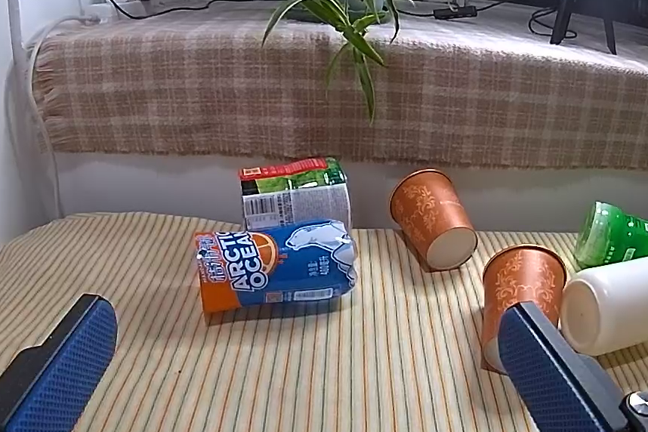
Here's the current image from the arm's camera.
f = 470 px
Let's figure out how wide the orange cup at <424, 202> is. 5.9 centimetres
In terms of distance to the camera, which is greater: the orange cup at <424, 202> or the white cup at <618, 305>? The orange cup
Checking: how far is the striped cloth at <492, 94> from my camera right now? 44.8 centimetres
